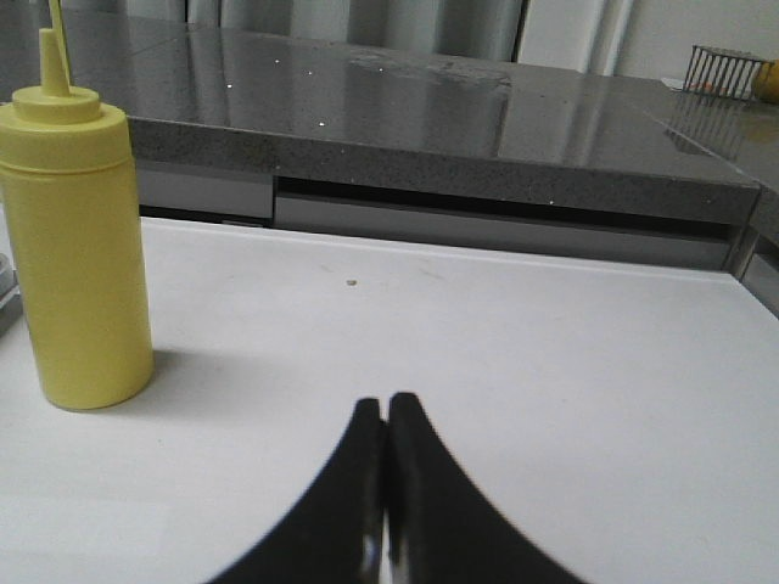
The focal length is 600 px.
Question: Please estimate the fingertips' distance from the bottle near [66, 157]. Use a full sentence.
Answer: The distance separating the bottle near [66, 157] from the fingertips is 23 centimetres.

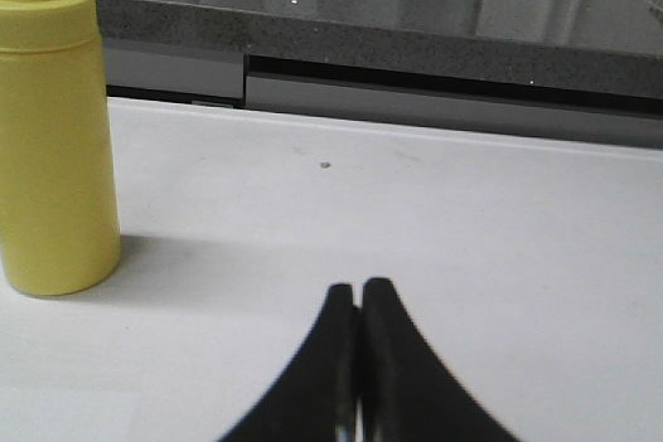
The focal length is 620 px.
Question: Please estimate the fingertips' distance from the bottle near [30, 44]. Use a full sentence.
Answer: The distance separating the bottle near [30, 44] from the fingertips is 23 centimetres.

